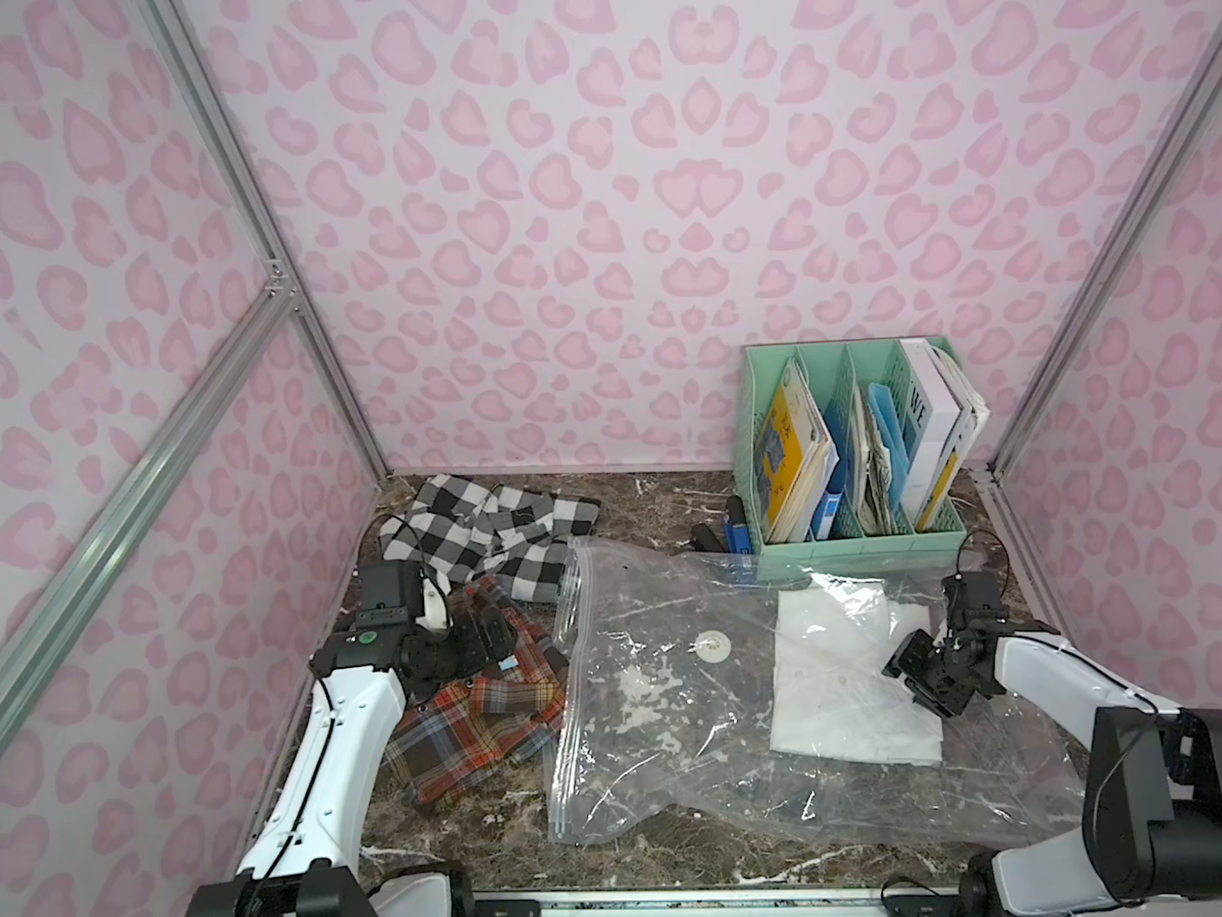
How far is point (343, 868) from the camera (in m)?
0.41
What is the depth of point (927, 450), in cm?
99.4
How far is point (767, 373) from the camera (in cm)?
106.8
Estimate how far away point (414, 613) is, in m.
0.67
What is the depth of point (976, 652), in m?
0.68
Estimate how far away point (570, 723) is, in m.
0.80
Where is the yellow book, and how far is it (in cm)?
(796, 454), 95.7 cm
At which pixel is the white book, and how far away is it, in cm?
(931, 461), 101.1 cm
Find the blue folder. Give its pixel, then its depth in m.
(887, 427), 0.946 m
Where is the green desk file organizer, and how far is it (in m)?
(841, 451), 0.894 m
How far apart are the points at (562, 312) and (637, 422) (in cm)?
25.2
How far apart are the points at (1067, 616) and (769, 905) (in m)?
0.69
